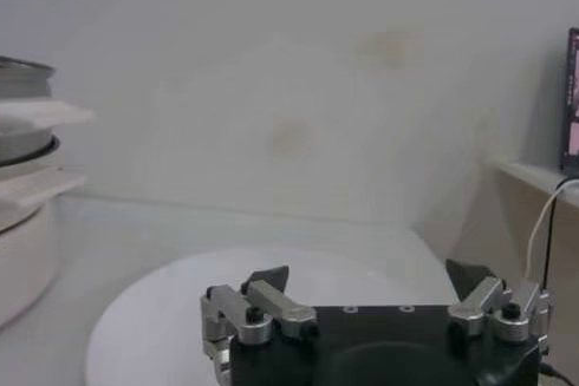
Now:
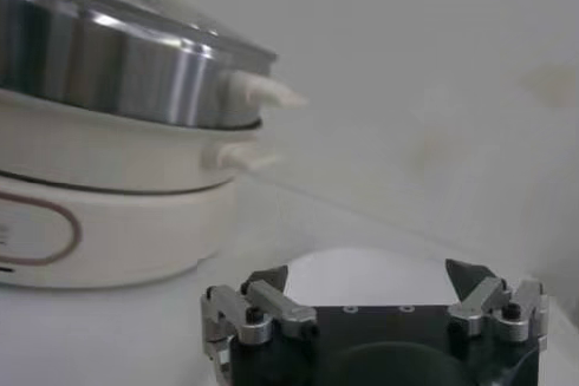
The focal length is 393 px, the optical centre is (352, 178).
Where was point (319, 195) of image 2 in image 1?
[184, 202]
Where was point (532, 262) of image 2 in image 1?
[408, 218]
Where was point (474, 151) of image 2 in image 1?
[329, 125]
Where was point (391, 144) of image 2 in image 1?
[246, 135]
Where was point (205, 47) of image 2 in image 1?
out of view
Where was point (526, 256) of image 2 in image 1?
[401, 214]
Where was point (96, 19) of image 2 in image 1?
out of view
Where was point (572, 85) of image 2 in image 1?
[405, 45]
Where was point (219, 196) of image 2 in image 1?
[9, 242]
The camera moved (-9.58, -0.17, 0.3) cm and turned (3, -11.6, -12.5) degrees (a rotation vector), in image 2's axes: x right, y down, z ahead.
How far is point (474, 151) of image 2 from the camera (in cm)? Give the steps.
Same point in image 1: (329, 125)
Lens distortion: small
Without the rotation = (329, 125) rotated by (-3, 11.6, 12.5) degrees = (418, 150)
Parallax in x = 418 − 474 = -56 px
Pixels from centre = 418 − 352 = 66 px
Depth = (focal length × move right − pixels from centre × move ahead) ÷ parallax = (393 × (-9.58) − 66 × 0.3) ÷ (-56) = (-3764.94 − 19.8) ÷ (-56) = -3784.74 ÷ (-56) = 67.6 cm
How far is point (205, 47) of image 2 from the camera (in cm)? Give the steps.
Same point in image 1: out of view, so can't triangulate
Estimated depth ≈ 29.0 cm
